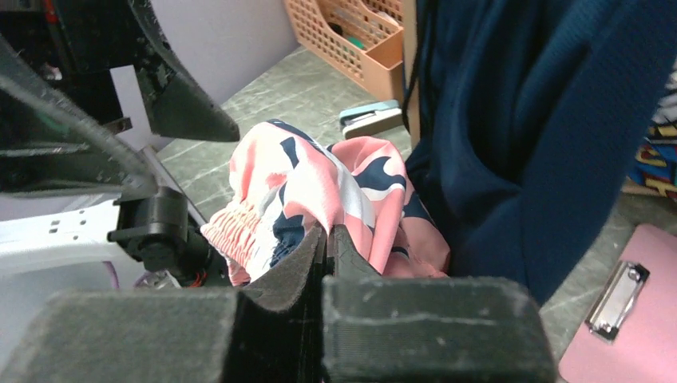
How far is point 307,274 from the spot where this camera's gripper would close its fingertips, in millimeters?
60

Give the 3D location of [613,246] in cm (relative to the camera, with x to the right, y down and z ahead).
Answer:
(32.4, 6.8, 41.2)

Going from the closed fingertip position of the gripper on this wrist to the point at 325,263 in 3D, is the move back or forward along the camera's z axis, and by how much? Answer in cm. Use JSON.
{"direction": "back", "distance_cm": 4.8}

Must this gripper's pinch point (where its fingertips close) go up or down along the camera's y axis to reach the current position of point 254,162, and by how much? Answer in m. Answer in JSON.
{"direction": "up", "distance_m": 0.033}

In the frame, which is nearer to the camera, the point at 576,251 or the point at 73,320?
the point at 73,320

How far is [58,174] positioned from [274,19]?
2.054ft

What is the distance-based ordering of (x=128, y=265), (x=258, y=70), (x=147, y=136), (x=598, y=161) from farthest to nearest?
(x=258, y=70) → (x=147, y=136) → (x=128, y=265) → (x=598, y=161)

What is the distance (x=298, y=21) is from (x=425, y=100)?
437mm

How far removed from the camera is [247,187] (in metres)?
0.187

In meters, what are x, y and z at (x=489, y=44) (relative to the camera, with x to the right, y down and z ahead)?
(0.064, -0.064, 0.151)

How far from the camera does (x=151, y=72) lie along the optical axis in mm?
240

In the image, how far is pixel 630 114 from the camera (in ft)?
0.398

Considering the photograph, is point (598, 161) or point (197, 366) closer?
point (197, 366)

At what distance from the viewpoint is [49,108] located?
0.519 feet

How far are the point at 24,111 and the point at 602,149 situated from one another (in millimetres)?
259

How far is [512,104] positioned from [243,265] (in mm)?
152

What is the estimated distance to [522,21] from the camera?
142mm

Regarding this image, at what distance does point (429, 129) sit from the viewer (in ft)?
1.384

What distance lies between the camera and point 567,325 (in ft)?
1.244

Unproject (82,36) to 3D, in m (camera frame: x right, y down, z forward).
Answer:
(-0.157, -0.092, 0.205)

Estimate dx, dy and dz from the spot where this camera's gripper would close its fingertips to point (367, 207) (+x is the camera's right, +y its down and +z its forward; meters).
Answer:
(0.017, -0.010, 0.018)

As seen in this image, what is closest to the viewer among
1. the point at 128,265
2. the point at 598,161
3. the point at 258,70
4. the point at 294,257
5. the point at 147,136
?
the point at 294,257

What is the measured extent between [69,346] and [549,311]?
459mm

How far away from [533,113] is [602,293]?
13.42 inches

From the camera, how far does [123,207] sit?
39.9cm

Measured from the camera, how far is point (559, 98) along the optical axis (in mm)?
137

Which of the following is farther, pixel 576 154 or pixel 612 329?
pixel 612 329
